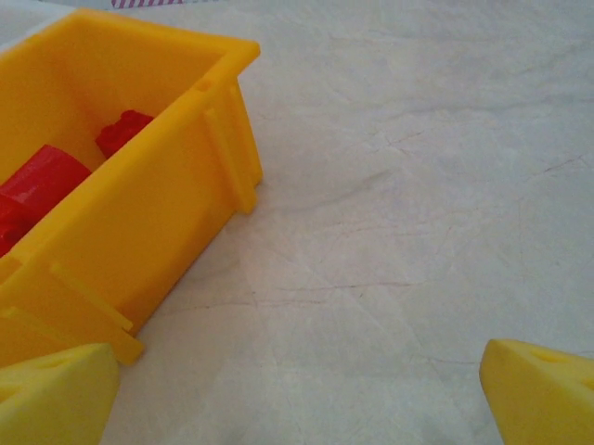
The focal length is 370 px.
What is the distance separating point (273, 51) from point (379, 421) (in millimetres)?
276

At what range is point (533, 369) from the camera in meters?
0.074

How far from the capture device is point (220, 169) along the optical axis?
16.6 cm

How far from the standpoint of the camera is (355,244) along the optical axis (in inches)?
7.06

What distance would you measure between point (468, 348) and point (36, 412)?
0.141 meters

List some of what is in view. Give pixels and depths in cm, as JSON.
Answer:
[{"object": "yellow bin", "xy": [140, 205], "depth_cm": 13.0}]

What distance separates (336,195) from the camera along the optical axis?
0.654ft

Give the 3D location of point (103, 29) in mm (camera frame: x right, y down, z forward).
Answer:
(-96, -99, 183)

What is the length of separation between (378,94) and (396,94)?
12 mm

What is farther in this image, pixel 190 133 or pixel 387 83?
pixel 387 83

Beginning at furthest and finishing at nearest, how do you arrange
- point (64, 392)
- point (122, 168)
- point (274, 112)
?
point (274, 112) > point (122, 168) > point (64, 392)

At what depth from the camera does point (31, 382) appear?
0.230 ft

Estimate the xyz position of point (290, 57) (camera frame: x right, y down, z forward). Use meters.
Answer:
(-0.001, -0.133, 0.290)

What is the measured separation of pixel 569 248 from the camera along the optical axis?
0.536 ft

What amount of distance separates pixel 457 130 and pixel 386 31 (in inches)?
5.19

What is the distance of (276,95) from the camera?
262 mm

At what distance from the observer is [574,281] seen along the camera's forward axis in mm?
154

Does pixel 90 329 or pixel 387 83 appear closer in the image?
pixel 90 329
